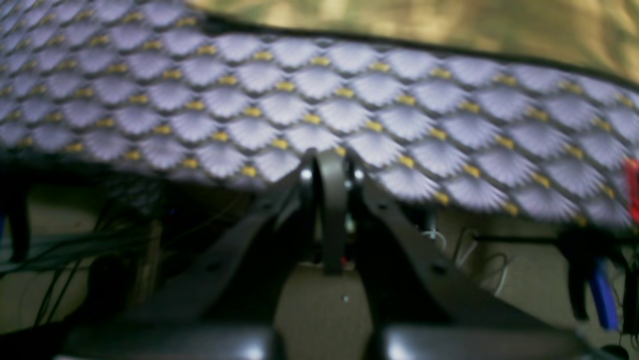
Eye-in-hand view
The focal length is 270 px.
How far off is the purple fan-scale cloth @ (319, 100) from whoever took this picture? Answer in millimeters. Its depth is about 174 mm.
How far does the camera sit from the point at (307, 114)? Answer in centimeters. Its depth is about 17.3 cm.
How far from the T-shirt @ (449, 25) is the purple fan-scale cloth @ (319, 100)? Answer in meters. Around 0.096 m.
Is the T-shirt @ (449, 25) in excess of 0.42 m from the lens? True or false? false
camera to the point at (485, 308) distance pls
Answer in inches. The point at (485, 308) sits about 2.1 in away.
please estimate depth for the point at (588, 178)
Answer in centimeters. I'd say 15.8 cm.
